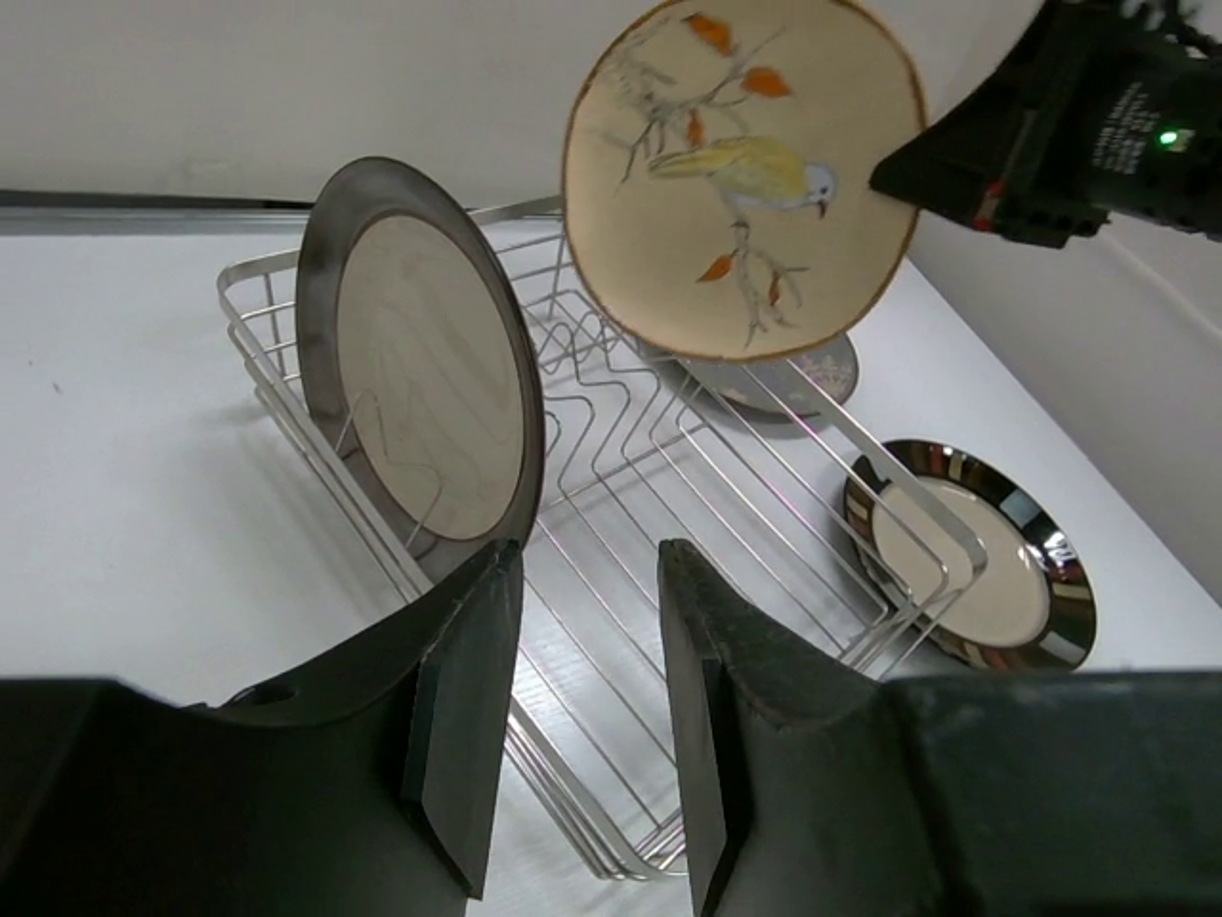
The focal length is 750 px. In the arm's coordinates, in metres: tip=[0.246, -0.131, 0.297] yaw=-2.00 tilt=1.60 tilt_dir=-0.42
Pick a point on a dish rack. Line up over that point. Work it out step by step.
Dish rack: pixel (655, 459)
Going straight down, the gripper lands at: (436, 877)
Gap right in the picture ≈ 0.123 m
Gap up in the picture ≈ 0.297 m
Picture right, in the arm's axes = (cos(yaw), sin(yaw)) = (cos(-2.00), sin(-2.00)) = (-0.416, -0.909)
Picture up, in the arm's axes = (-sin(yaw), cos(yaw)) = (0.909, -0.416)
Move = gap right × picture right + gap up × picture up = 0.123 × (-0.416, -0.909) + 0.297 × (0.909, -0.416) = (0.219, -0.235) m
Target = tip + move = (0.246, -0.131) + (0.219, -0.235) = (0.465, -0.366) m
Length of the move = √(0.219² + (-0.235)²) = 0.321 m
Lined up already (within 0.02 m)? 0.321 ≥ 0.02, so no
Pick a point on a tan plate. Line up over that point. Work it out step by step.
Tan plate: pixel (732, 125)
Going straight down, the gripper lands at: (436, 877)
Gap right in the picture ≈ 0.084 m
Gap up in the picture ≈ 0.320 m
Picture right, in the arm's axes = (cos(yaw), sin(yaw)) = (cos(-2.00), sin(-2.00)) = (-0.416, -0.909)
Picture up, in the arm's axes = (-sin(yaw), cos(yaw)) = (0.909, -0.416)
Move = gap right × picture right + gap up × picture up = 0.084 × (-0.416, -0.909) + 0.320 × (0.909, -0.416) = (0.256, -0.209) m
Target = tip + move = (0.246, -0.131) + (0.256, -0.209) = (0.502, -0.340) m
Length of the move = √(0.256² + (-0.209)²) = 0.330 m
Lined up already (within 0.02 m)? 0.330 ≥ 0.02, so no
